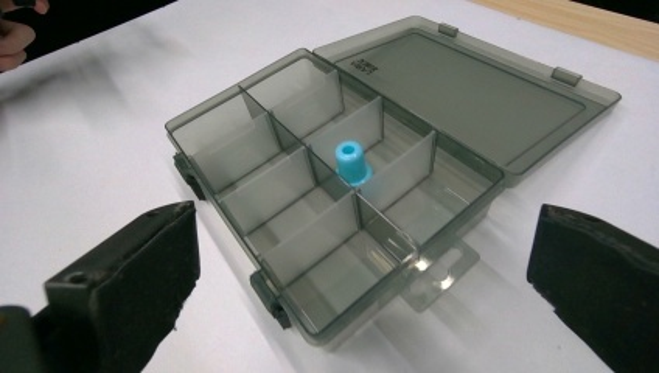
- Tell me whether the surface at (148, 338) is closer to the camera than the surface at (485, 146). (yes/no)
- yes
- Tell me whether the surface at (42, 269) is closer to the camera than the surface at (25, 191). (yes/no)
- yes
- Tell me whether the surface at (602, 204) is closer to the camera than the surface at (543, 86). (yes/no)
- yes
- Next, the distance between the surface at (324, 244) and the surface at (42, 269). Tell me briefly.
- Looks like 20.8cm.
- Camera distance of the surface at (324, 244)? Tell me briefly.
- Looks like 19.9cm.
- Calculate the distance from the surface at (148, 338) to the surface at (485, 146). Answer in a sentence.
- I'd say 23.5cm.
